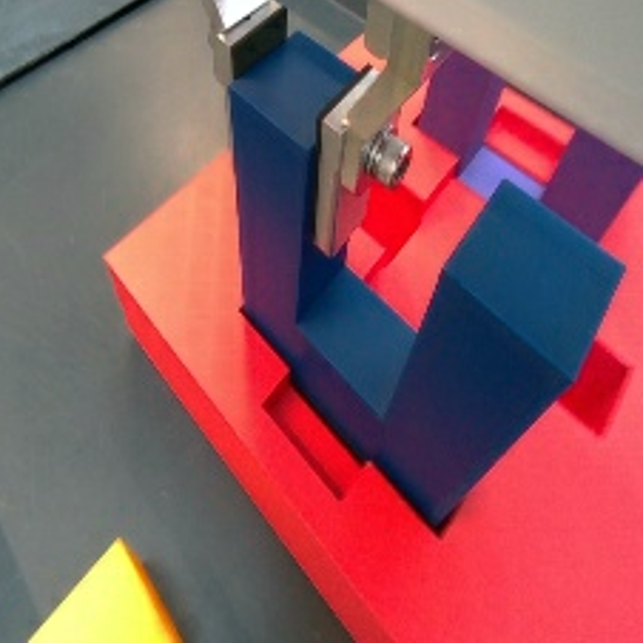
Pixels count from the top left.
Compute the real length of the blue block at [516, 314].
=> 3.7 inches.
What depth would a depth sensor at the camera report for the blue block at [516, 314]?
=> 3.8 inches.
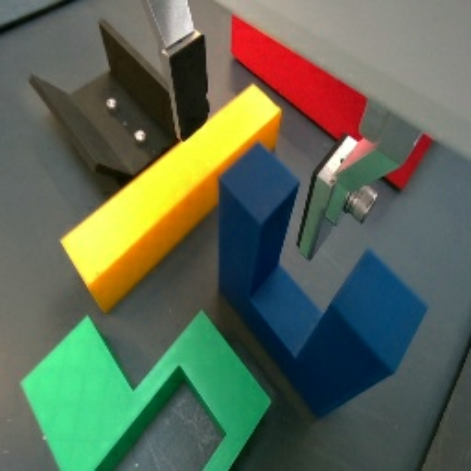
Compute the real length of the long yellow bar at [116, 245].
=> 7.6 inches.
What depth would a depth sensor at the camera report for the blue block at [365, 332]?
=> 4.5 inches.
